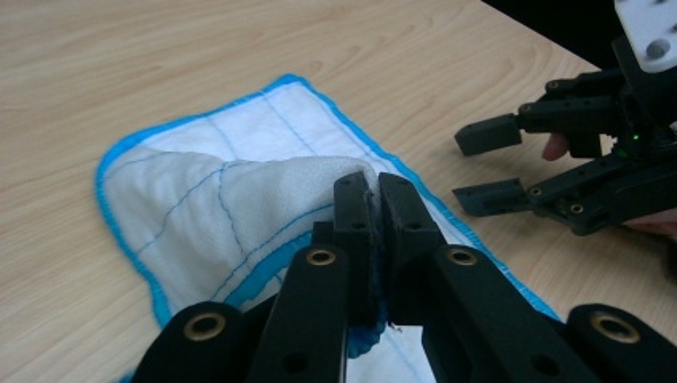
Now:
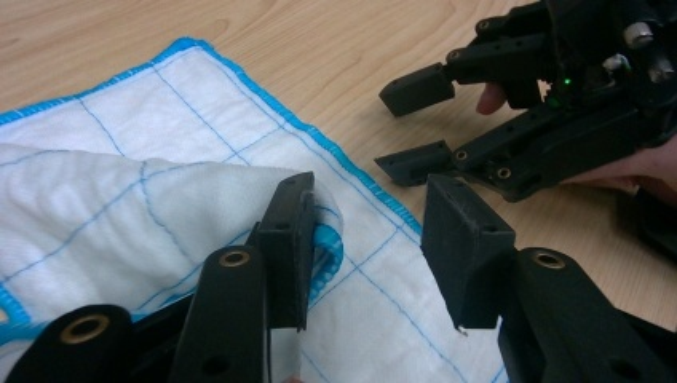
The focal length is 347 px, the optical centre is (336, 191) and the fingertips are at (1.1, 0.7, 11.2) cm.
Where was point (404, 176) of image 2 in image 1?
[479, 206]
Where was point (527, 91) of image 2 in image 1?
[591, 143]
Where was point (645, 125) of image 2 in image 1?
out of view
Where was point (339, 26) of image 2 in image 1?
[413, 74]
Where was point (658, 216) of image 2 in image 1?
out of view
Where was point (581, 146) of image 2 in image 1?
[647, 188]
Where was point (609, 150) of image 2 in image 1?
[671, 195]
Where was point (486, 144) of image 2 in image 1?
[558, 184]
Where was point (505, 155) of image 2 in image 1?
[574, 195]
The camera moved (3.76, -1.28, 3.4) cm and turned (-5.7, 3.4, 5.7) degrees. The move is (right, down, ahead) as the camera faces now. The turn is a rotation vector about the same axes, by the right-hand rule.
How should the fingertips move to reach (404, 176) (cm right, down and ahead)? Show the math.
Match in image 1: (479, 206)
Lens distortion: small
Corrected for the turn = (479, 206) rotated by (5.7, -3.4, -5.7) degrees = (455, 159)
Disparity in x = 455 - 404 = 51 px
Pixels from centre = 455 - 336 = 119 px
Depth = (focal length × move right - pixels from centre × move ahead) / disparity = (347 × 3.76 - 119 × 3.4) / 51 = (1304.72 - 404.6) / 51 = 900.12 / 51 = 17.6 cm
Right of the camera = (x - centre x) × depth / focal length = (404 - 336) × 17.6 / 347 = 3.4 cm
Down from the camera = (y - centre y) × depth / focal length = (176 - 191) × 17.6 / 347 = -0.8 cm
Offset = (right, down, depth) - fingertips = (3.4, -0.8, 17.6) - (1.1, 0.7, 11.2) = (2.3, -1.5, 6.4) cm
Would the fingertips close on that exact spot? no
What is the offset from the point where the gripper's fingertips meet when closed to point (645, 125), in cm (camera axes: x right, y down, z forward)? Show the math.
Match in image 1: out of view, so can't triangulate
Depth ≈ 12.5 cm
Right of the camera ≈ 11.3 cm
Down from the camera ≈ -2.4 cm
Offset = (right, down, depth) - fingertips = (11.3, -2.4, 12.5) - (1.1, 0.7, 11.2) = (10.2, -3.1, 1.3) cm
Would the fingertips close on that exact spot? no
